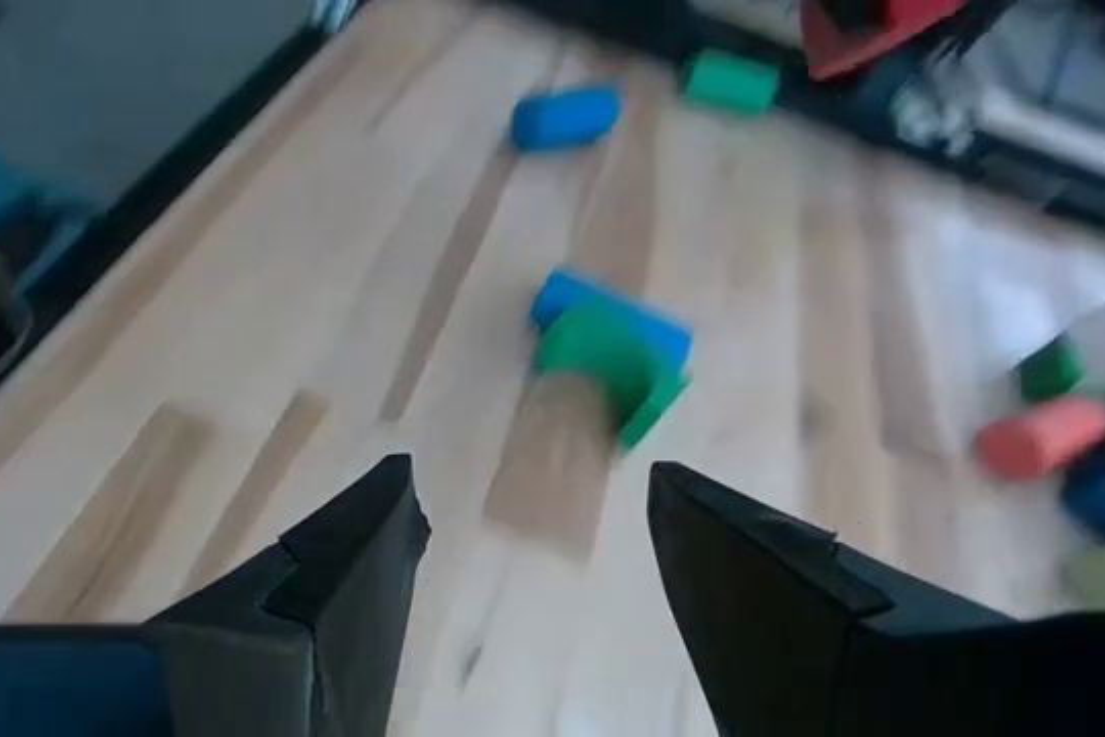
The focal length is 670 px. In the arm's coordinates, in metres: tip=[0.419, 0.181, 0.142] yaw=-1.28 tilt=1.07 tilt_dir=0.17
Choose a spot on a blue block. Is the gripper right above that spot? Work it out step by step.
Blue block: at (567, 119)
Spot straight below the gripper: (421, 698)
Error right in the picture: about 0.065 m
Error up in the picture: about 0.309 m
Picture right, in the arm's axes = (cos(yaw), sin(yaw)) = (cos(-1.28), sin(-1.28)) = (0.287, -0.958)
Picture up, in the arm's axes = (-sin(yaw), cos(yaw)) = (0.958, 0.287)
Move = error right * picture right + error up * picture up = 0.065 * (0.287, -0.958) + 0.309 * (0.958, 0.287) = (0.315, 0.026) m
Goal = tip + move = (0.419, 0.181) + (0.315, 0.026) = (0.734, 0.207) m
Distance to move = sqrt(0.315^2 + 0.026^2) = 0.316 m
Lined up (within 0.02 m)? 0.316 >= 0.02, so no
